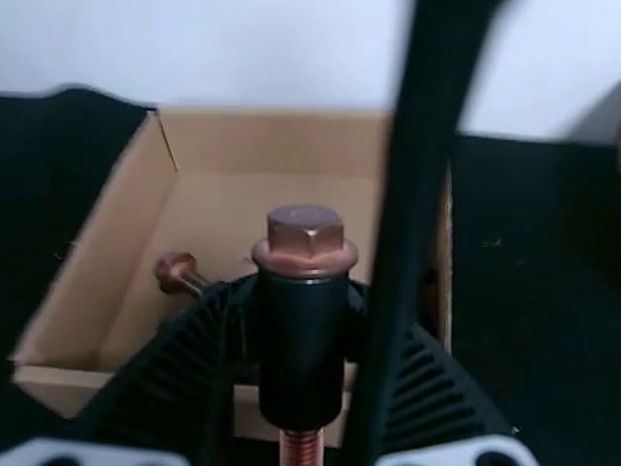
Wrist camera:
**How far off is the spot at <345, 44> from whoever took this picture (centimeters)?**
Maybe 30.4 centimeters.

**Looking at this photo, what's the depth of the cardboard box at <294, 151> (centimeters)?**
30.7 centimeters, roughly.

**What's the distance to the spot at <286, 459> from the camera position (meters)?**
The spot at <286, 459> sits about 0.125 meters away.

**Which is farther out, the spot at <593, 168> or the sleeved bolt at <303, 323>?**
The spot at <593, 168> lies farther out.

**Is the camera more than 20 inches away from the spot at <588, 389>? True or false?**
False.

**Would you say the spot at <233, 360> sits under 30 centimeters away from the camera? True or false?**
True.

